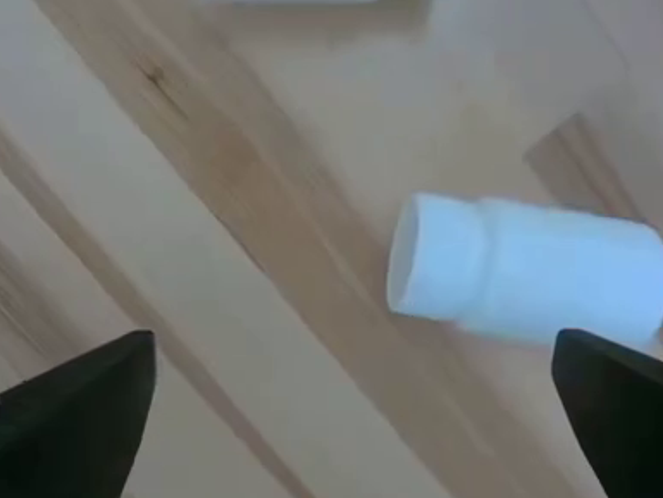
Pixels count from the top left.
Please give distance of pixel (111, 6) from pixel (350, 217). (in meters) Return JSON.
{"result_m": 0.099}

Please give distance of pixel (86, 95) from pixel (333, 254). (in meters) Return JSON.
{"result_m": 0.093}

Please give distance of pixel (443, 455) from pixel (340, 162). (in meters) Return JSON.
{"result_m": 0.108}

